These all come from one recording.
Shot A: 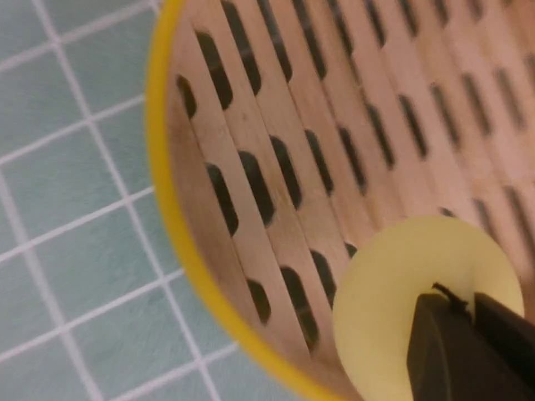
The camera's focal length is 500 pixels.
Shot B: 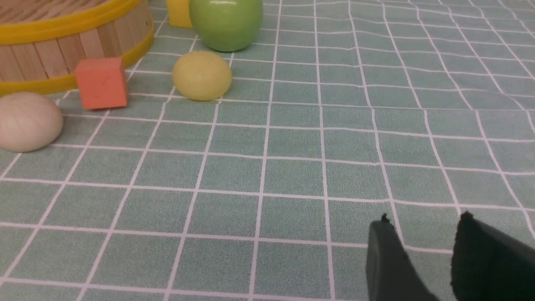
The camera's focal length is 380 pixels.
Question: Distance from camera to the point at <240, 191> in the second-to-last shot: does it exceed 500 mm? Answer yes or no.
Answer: no

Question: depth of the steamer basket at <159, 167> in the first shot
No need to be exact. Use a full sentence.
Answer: Relative to the camera, the steamer basket at <159, 167> in the first shot sits at a depth of 171 mm.

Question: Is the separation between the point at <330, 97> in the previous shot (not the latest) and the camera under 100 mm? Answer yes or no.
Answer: no

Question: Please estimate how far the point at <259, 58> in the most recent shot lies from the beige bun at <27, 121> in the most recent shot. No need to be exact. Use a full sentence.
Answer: The distance separating the point at <259, 58> in the most recent shot and the beige bun at <27, 121> in the most recent shot is roughly 239 mm.

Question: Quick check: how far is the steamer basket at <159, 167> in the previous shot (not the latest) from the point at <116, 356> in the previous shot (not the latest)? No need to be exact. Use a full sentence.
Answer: The estimated distance from the point at <116, 356> in the previous shot (not the latest) to the steamer basket at <159, 167> in the previous shot (not the latest) is 100 mm.

